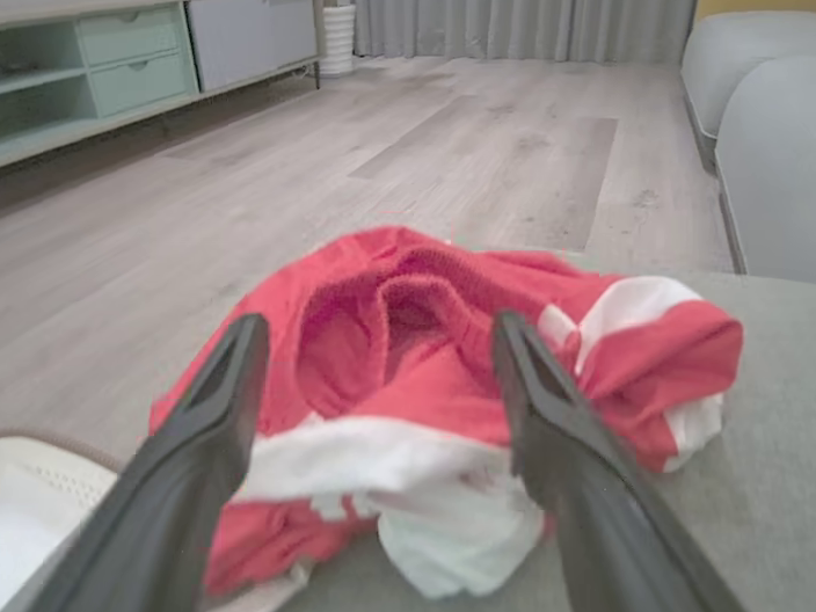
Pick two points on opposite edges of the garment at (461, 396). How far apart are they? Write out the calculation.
Actual span ~ 14.4 cm
Opposite edges: (437, 240), (492, 588)
Apparent span = sqrt((492 - 437)**2 + (588 - 240)**2) = 352 px
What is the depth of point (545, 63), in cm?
335.9
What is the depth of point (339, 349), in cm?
24.6
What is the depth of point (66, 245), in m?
1.383
